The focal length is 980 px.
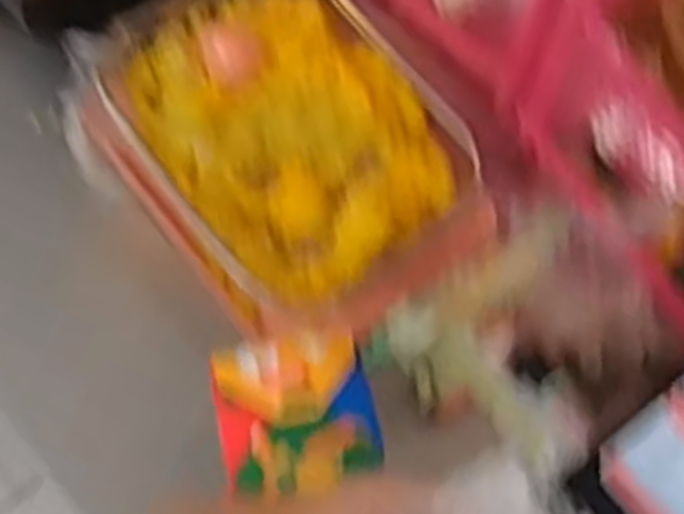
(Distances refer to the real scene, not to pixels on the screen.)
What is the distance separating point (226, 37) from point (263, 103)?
65 mm

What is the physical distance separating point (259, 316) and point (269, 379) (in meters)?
0.090

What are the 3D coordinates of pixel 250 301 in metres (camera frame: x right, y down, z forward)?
(-0.070, 0.034, 0.747)

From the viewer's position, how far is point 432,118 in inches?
31.32

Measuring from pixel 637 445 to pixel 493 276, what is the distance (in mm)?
193

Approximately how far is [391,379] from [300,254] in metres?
0.120

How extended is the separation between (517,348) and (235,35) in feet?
1.123

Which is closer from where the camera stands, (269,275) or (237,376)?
(237,376)

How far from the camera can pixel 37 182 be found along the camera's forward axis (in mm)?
965

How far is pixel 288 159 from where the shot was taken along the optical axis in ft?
2.661

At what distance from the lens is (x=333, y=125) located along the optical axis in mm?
801

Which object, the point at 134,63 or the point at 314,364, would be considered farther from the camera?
the point at 134,63

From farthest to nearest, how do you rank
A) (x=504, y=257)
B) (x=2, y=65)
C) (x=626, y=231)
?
(x=2, y=65) → (x=626, y=231) → (x=504, y=257)

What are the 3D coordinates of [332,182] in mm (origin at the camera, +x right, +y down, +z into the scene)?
(-8, -59, 797)

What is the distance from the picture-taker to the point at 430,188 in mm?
809

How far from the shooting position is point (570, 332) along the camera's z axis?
0.740 m

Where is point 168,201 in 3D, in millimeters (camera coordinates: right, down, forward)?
(-138, -43, 777)

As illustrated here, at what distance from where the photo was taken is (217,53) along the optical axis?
0.812 meters

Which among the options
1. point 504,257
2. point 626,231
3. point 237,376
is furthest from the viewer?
point 626,231

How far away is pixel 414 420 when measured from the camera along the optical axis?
718 mm

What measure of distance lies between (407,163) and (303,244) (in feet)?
0.370

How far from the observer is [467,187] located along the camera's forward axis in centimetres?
78.6
